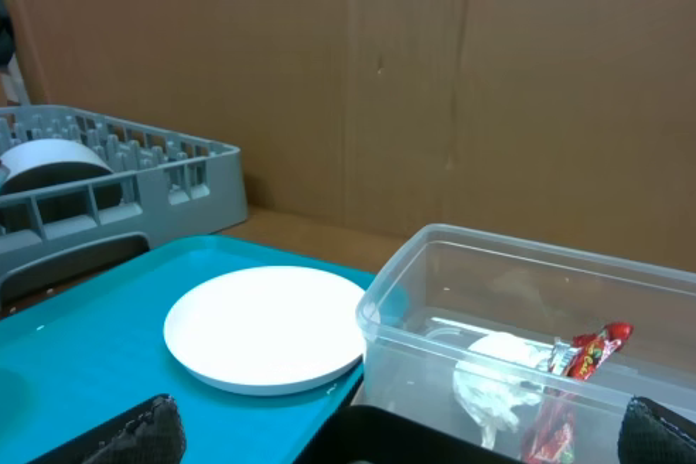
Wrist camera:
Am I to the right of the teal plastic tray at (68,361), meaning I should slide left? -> yes
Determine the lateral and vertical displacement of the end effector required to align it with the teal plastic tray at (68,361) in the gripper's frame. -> left: 27.2 centimeters / down: 16.4 centimeters
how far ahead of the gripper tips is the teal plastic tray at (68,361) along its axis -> 22.8 centimeters
